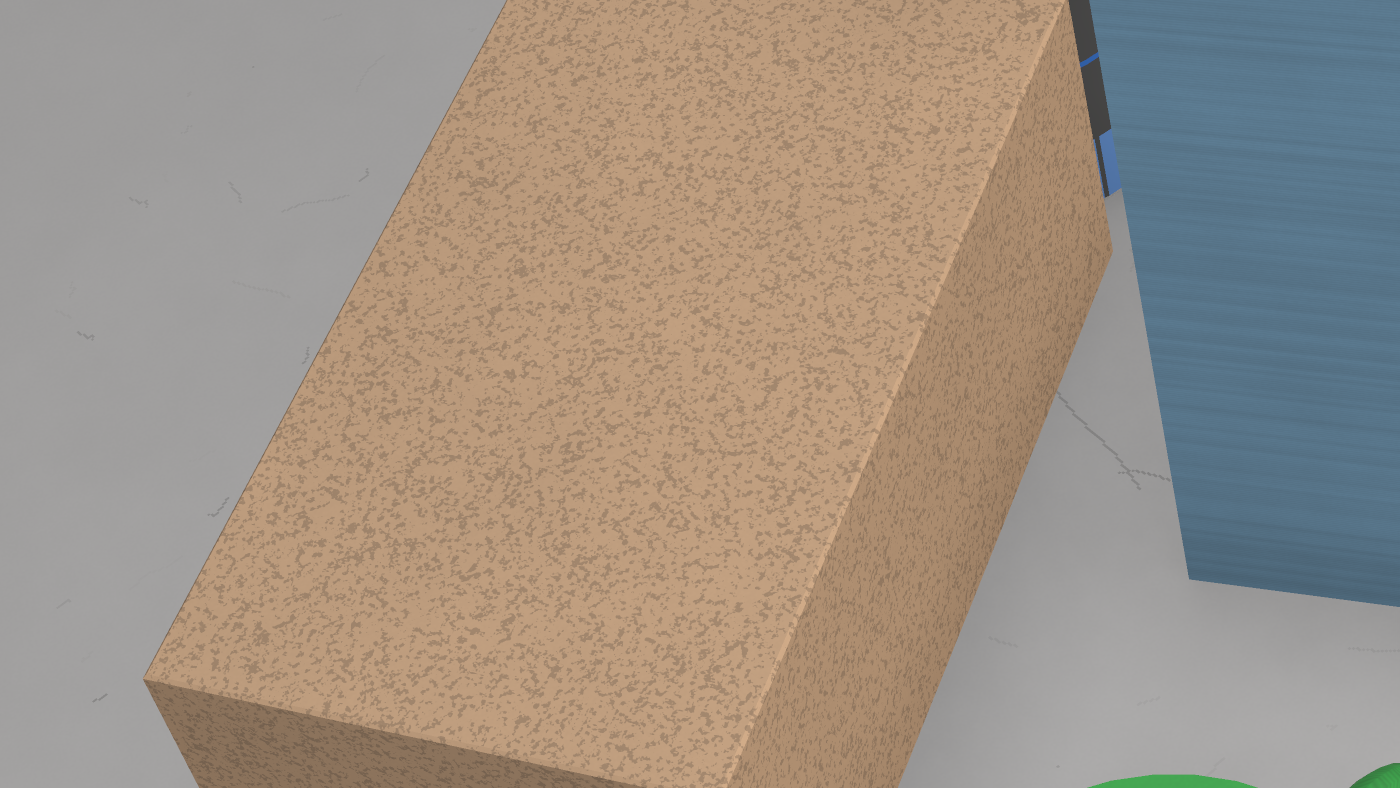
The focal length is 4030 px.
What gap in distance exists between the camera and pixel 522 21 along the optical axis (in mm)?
930

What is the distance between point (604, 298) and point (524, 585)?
0.08 m

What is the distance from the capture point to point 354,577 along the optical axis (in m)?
0.83

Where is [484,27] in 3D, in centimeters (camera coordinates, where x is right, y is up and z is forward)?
(-5.7, 9.7, 106.2)

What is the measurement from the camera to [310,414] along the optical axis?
0.87 metres

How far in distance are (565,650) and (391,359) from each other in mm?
93

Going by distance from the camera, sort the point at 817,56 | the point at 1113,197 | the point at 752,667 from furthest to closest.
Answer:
the point at 1113,197 → the point at 817,56 → the point at 752,667

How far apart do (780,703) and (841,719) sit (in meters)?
0.04

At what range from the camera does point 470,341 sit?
0.87 m

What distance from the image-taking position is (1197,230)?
2.649ft

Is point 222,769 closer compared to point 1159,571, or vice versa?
point 222,769

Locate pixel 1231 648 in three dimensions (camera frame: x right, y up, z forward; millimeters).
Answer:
(117, -56, 889)

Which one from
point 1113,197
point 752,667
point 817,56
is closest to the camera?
point 752,667

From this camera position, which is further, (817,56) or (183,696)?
(817,56)

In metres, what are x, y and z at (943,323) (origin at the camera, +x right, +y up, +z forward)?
(0.052, 0.015, 0.859)

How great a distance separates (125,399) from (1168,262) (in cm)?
30.2

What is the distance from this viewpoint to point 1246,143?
783 millimetres

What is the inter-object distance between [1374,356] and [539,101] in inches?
8.06

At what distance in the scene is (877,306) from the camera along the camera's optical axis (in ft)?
2.80

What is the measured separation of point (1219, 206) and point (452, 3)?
1.068ft

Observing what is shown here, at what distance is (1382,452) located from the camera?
846 mm

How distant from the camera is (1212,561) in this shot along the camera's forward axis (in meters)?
0.90
